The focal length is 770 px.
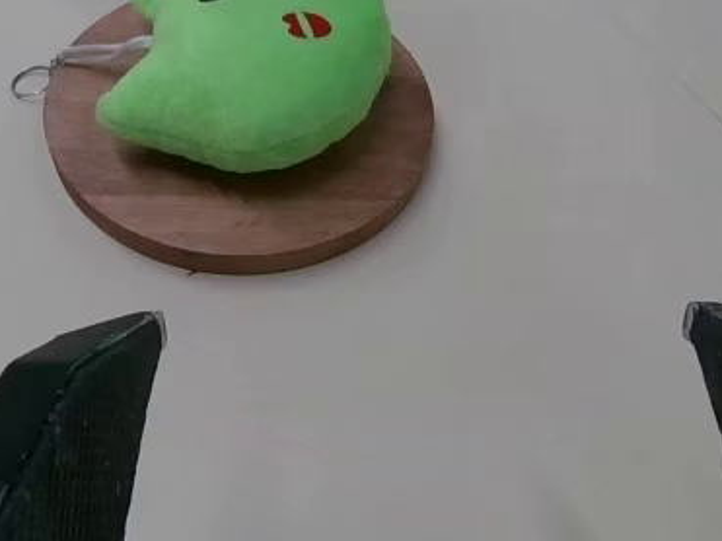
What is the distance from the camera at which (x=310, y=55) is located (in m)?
0.236

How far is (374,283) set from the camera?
0.249 metres

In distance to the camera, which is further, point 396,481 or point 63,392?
point 396,481

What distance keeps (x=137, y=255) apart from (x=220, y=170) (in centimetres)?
4.0

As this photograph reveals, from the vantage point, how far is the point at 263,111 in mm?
232

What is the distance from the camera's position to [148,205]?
0.810 feet

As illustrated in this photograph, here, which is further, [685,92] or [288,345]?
[685,92]

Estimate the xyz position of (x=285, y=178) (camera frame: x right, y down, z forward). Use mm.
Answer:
(-26, -31, 258)

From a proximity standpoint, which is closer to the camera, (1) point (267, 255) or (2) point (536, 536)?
(2) point (536, 536)

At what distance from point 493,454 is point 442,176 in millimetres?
106

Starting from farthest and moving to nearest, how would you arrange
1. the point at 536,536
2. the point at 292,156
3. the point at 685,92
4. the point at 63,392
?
the point at 685,92
the point at 292,156
the point at 536,536
the point at 63,392

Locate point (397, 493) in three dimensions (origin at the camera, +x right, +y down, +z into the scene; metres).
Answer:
(0.010, 0.059, 0.205)

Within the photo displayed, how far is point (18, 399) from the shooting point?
0.071 m

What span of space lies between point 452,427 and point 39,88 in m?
0.194

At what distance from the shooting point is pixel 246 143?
0.764ft

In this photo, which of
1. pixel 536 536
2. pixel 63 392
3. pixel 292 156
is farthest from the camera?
pixel 292 156

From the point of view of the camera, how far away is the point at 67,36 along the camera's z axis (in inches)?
11.78

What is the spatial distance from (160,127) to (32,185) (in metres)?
0.056

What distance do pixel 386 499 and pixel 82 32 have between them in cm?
21.8

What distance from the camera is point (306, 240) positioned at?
0.245 meters

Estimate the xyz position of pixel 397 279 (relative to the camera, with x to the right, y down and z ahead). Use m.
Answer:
(0.012, 0.003, 0.251)

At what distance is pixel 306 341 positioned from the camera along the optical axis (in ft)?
0.770

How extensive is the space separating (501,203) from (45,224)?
0.155 metres
